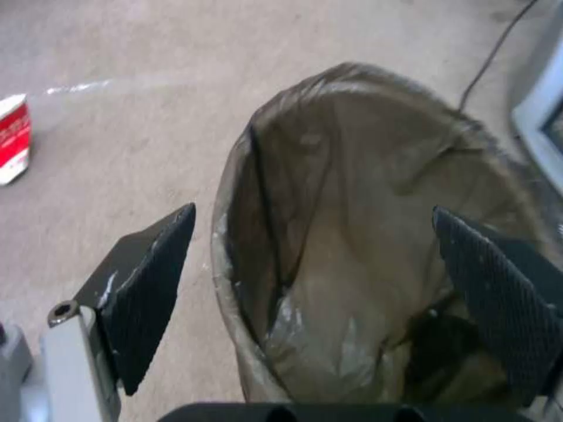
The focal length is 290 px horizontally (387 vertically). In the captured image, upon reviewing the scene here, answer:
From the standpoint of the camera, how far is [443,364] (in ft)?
1.017

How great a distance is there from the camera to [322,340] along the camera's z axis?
0.421 m

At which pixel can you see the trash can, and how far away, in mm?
(363,175), 324 mm

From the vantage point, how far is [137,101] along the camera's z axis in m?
0.625

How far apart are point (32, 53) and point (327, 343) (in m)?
0.826

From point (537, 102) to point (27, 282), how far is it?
0.935 m

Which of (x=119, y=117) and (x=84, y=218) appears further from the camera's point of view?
(x=119, y=117)

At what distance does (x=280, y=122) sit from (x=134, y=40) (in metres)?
0.649

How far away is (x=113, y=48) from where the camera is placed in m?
0.706

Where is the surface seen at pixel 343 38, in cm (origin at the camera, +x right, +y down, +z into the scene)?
(17.0, -35.0, 77.0)

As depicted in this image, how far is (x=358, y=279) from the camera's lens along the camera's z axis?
40.4 centimetres

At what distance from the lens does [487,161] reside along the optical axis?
246 mm

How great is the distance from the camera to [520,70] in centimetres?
72.9

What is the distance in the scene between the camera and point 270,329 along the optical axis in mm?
424

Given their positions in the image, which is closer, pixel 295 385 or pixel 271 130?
pixel 271 130

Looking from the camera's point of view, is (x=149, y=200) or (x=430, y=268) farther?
(x=149, y=200)

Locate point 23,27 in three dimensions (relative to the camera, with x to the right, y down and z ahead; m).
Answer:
(-0.649, -0.352, 0.725)

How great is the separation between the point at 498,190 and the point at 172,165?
49.7cm
